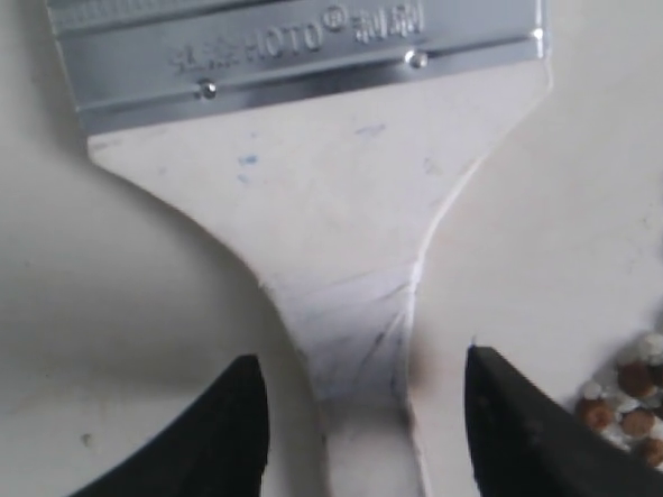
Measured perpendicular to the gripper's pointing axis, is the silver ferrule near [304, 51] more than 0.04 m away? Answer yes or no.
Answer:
yes
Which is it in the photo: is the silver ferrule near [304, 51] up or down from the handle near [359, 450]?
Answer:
up
